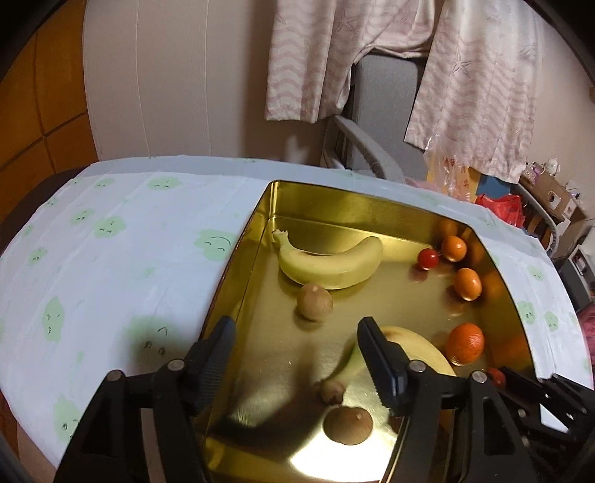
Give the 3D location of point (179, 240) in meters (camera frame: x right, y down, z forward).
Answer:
(-0.132, -0.020, 0.237)

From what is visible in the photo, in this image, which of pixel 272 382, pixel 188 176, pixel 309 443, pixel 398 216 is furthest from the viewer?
pixel 188 176

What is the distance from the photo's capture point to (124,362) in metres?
0.135

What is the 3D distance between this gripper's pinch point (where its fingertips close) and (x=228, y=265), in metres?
0.058

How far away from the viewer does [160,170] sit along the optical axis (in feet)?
1.176

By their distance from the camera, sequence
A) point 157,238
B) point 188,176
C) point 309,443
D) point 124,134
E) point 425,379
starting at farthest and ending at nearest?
point 124,134
point 188,176
point 157,238
point 309,443
point 425,379

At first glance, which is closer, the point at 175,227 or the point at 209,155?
the point at 175,227

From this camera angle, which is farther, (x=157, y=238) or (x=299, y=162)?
(x=299, y=162)

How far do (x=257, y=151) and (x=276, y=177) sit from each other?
2.939 ft

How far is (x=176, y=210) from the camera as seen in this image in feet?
0.902

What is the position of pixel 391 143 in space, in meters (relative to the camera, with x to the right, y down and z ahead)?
(0.402, -0.481, 0.802)

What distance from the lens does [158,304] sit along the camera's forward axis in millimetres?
179

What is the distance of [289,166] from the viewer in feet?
1.277

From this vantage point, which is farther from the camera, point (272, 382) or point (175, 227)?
point (175, 227)

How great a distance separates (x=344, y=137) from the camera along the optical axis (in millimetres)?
912

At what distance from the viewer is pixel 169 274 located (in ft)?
0.666

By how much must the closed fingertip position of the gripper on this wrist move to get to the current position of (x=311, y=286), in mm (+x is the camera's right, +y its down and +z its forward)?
(13, -13, 50)

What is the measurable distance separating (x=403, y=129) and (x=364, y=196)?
78.9 centimetres

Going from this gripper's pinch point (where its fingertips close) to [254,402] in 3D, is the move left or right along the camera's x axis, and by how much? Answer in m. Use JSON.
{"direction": "left", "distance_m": 0.028}

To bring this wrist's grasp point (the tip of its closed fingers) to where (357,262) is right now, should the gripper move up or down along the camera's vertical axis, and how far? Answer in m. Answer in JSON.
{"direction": "up", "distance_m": 0.031}

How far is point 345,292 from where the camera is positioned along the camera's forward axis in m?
0.211

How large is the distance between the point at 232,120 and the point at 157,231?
3.277 feet

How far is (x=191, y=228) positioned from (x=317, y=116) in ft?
2.768

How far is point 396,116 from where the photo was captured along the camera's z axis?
2.399ft

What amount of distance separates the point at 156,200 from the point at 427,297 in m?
0.384

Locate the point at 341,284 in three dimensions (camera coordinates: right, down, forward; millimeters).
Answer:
(40, 22, 196)

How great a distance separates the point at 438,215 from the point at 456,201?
0.228 metres
